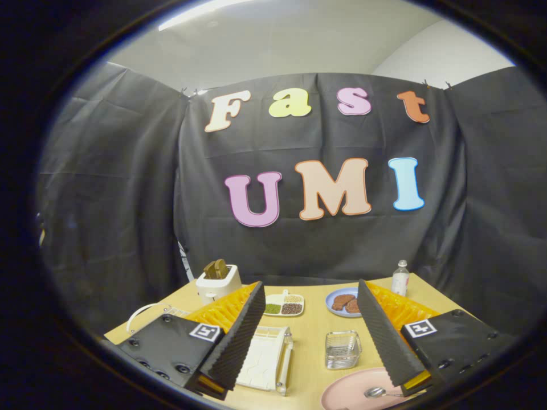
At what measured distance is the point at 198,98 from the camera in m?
1.116

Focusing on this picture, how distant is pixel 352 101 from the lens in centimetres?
84.8

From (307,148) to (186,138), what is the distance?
0.835m

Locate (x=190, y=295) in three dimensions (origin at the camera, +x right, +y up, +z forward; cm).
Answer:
(-43.6, -48.8, 75.0)

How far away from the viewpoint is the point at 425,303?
0.407 meters

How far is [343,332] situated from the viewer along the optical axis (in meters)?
0.321

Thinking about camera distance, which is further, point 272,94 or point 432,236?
point 272,94

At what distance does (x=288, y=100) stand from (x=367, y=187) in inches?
29.08

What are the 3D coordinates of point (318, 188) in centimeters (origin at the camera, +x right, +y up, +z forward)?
(21.6, 9.2, 89.0)

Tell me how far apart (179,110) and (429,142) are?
5.591 ft

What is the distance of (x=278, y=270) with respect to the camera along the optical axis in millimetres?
949

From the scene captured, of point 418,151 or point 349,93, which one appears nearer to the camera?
point 418,151

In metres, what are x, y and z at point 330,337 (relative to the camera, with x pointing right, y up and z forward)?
(0.115, -0.367, 0.324)

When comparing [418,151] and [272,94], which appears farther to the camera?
[272,94]

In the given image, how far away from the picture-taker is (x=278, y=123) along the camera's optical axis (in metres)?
0.953

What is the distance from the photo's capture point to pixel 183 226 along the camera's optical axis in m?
1.119

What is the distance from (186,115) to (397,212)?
61.25 inches

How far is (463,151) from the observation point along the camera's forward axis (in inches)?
23.62

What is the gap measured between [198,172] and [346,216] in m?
0.903

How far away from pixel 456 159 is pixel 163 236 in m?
1.841

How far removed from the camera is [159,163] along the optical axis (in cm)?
103.3
